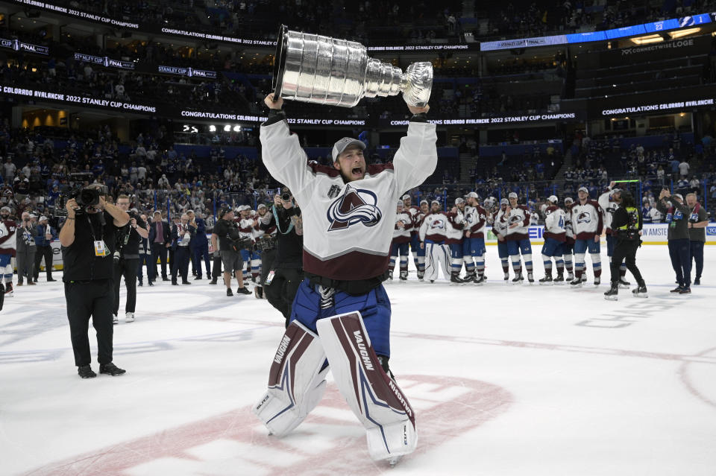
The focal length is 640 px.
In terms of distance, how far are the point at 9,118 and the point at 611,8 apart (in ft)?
115

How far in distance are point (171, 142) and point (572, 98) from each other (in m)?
24.0

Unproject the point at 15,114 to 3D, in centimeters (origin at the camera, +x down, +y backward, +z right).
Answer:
(-639, -3278, -1769)

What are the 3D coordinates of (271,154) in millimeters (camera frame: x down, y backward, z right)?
(-458, -3479, -476)

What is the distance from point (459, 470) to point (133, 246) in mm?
7211

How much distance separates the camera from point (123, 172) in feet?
93.1

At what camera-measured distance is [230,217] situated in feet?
41.4

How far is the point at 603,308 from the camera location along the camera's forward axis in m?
8.94

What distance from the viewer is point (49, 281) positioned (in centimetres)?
1661

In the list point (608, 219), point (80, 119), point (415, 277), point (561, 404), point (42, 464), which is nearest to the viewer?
point (42, 464)

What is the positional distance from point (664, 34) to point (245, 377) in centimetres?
3948

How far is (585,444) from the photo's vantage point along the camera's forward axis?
3340 millimetres

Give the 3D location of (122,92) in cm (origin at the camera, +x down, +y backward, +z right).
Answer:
(-766, -3347, -1240)

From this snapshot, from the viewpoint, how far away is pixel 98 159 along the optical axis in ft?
94.6

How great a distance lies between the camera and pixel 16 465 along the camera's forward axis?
10.5 ft

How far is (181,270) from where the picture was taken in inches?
599

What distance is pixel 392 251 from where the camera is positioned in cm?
1439

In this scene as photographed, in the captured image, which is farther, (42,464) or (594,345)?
(594,345)

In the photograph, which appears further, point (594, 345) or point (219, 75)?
point (219, 75)

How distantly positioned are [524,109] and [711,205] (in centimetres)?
2044

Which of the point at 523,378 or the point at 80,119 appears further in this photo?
the point at 80,119

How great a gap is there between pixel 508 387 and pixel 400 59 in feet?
135

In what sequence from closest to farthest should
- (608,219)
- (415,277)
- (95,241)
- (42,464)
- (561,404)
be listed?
(42,464) < (561,404) < (95,241) < (608,219) < (415,277)
